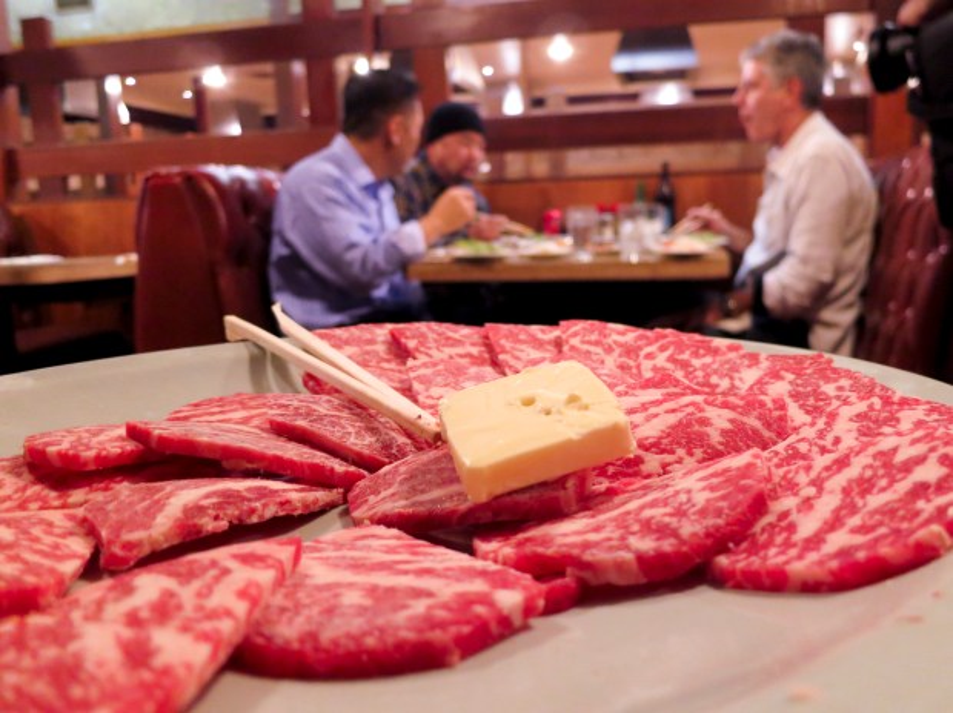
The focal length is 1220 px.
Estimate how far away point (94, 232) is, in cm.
439.4
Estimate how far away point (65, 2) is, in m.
4.814
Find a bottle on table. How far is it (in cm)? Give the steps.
Location: (666, 195)
Edges: (663, 163), (667, 228)
Size in pixels = sqrt((667 - 663)^2 + (228 - 163)^2) = 65 px
Physical size ≈ 21.0 cm
Depth = focal length * physical size / size in pixels = 1220 * 21.0 / 65 = 394.2 cm
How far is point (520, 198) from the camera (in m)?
4.173
